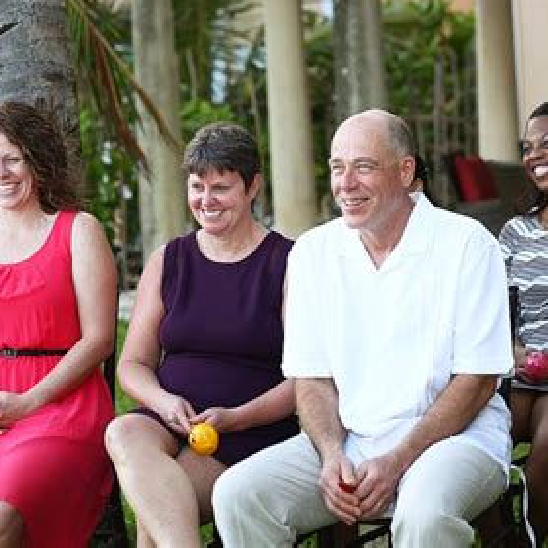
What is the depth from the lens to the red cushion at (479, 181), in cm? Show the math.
Edge pixels: (468, 154), (481, 201)
True size across the view ≈ 31.8 cm
Size in the image = sqrt((481 - 468)^2 + (201 - 154)^2) = 49 px
Focal length ≈ 2020 px
Depth = focal length * true size / size in the image = 2020 * 31.8 / 49 = 1310.9 cm
